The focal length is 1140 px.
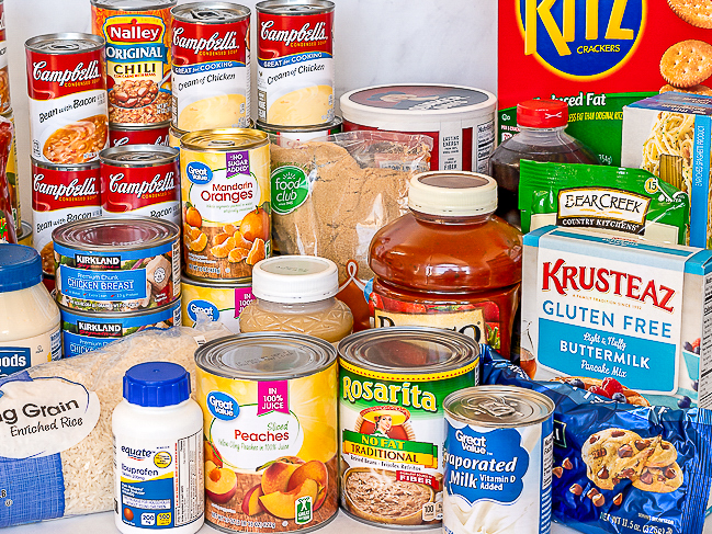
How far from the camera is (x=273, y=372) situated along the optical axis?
1122mm

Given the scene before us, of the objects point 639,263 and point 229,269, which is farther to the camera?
point 229,269

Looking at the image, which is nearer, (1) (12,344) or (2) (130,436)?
(2) (130,436)

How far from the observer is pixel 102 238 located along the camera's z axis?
141 cm

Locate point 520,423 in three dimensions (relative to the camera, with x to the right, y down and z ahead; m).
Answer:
(0.15, 0.15, 1.07)

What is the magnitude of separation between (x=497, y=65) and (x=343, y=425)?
28.5 inches

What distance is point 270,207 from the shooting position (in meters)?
1.47

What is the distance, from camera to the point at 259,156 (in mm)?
1366

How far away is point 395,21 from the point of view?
1755mm

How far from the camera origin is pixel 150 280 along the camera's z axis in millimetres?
1331

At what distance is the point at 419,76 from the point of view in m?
1.78

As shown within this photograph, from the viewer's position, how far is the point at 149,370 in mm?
1117

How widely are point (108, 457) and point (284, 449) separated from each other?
21 cm

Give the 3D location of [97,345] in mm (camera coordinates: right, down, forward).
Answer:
(-307, 94, 1337)

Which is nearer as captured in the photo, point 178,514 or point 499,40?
point 178,514

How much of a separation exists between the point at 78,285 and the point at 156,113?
0.33m

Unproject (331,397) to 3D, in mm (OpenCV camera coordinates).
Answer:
(-24, 131, 1141)

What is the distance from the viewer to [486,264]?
4.24 ft

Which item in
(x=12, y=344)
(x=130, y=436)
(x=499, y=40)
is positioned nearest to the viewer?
(x=130, y=436)

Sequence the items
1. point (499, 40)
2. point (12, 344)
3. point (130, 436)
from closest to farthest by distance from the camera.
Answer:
point (130, 436), point (12, 344), point (499, 40)

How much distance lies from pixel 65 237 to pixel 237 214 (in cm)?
21

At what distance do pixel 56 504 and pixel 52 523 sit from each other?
29 mm

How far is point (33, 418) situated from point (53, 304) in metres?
0.21
